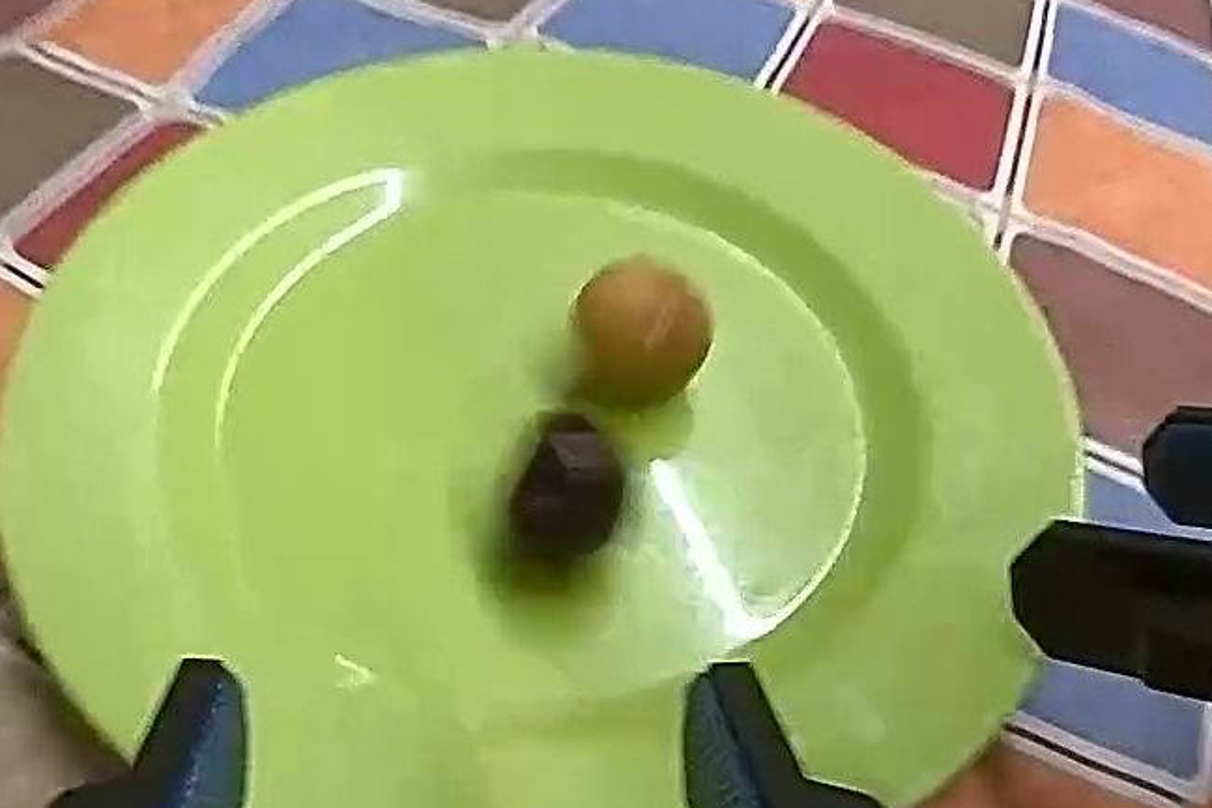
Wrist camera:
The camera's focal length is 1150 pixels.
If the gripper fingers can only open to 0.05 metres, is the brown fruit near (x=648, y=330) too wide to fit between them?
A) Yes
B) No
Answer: B
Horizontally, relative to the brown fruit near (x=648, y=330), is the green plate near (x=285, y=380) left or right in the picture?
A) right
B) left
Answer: B
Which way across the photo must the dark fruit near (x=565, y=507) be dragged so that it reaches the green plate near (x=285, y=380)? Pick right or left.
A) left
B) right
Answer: A
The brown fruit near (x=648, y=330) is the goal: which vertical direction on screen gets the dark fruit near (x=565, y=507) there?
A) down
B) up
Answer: B
